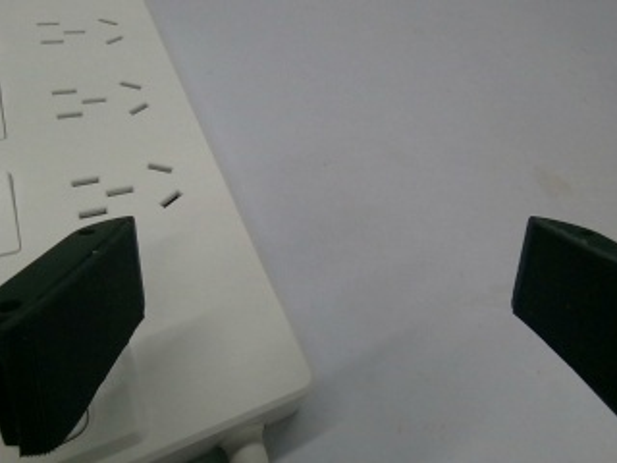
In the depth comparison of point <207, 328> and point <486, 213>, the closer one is point <207, 328>.
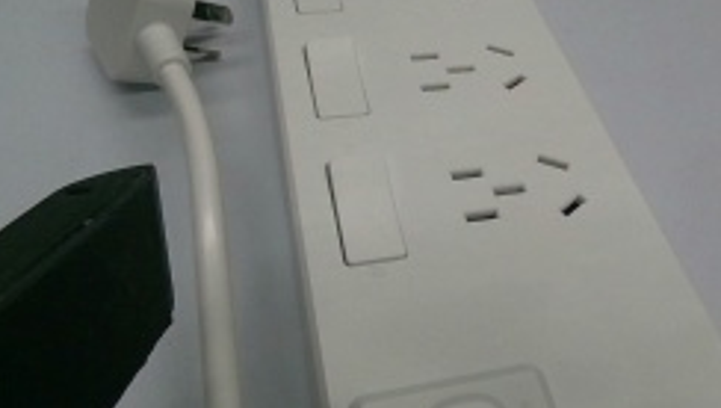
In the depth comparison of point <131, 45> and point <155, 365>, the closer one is point <155, 365>.
